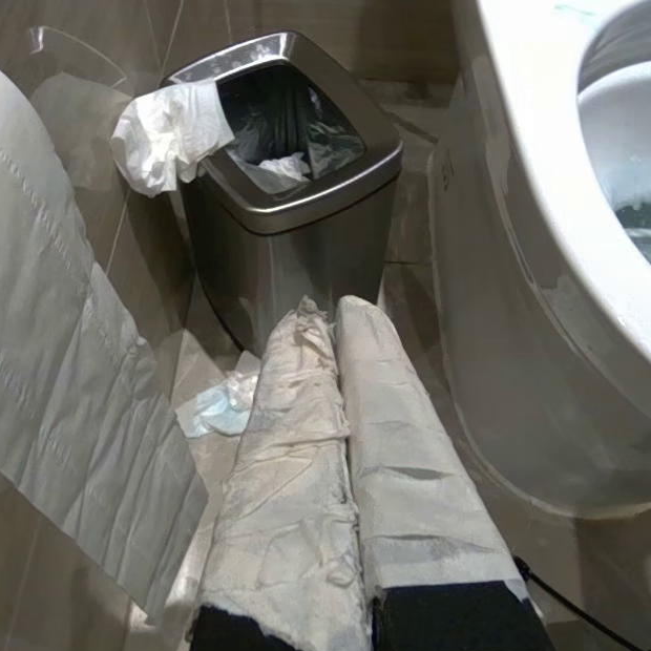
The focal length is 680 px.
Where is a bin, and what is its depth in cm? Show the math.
Position in the image: (290, 233)
Edge pixels: (186, 219), (402, 147)
Apparent size = sqrt((402 - 186)**2 + (219 - 147)**2) = 228 px
Physical size ~ 23.1 cm
Depth = focal length * physical size / apparent size = 680 * 23.1 / 228 = 68.9 cm
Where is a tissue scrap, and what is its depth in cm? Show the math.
Position in the image: (173, 130)
Edge pixels: (114, 158), (226, 119)
Apparent size = sqrt((226 - 114)**2 + (158 - 119)**2) = 119 px
Physical size ~ 10.8 cm
Depth = focal length * physical size / apparent size = 680 * 10.8 / 119 = 61.7 cm
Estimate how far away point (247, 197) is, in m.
0.619
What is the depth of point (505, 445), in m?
0.697
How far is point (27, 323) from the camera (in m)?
0.229
